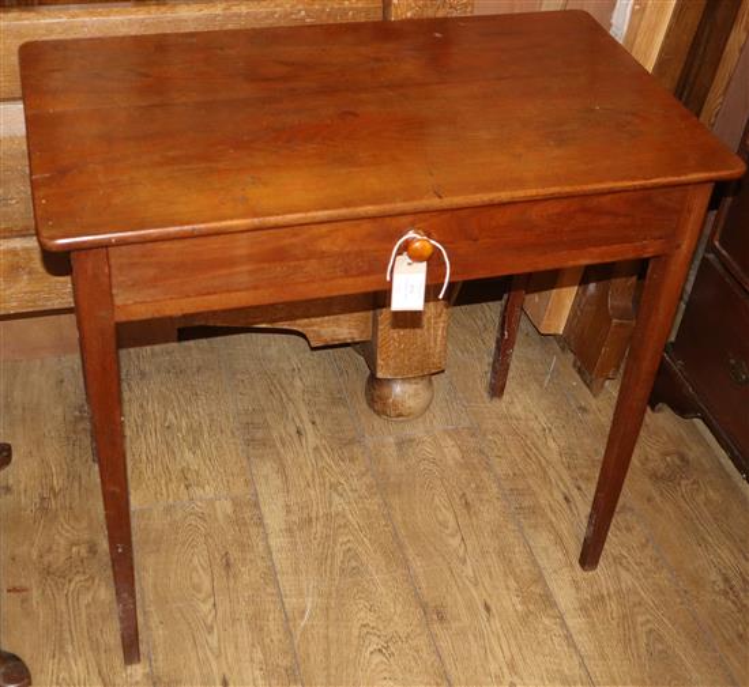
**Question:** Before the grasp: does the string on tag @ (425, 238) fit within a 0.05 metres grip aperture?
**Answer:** no

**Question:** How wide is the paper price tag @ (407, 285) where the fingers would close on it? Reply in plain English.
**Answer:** The true width of the paper price tag @ (407, 285) is 0.04 metres.

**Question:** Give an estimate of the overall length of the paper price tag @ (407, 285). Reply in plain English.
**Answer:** The longest visible dimension of the paper price tag @ (407, 285) is 0.07 metres.

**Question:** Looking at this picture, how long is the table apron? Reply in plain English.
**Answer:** At its longest, the table apron measures roughly 0.73 metres.

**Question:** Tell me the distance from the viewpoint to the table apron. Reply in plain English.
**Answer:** Relative to the camera, the table apron sits at a depth of 2.13 metres.

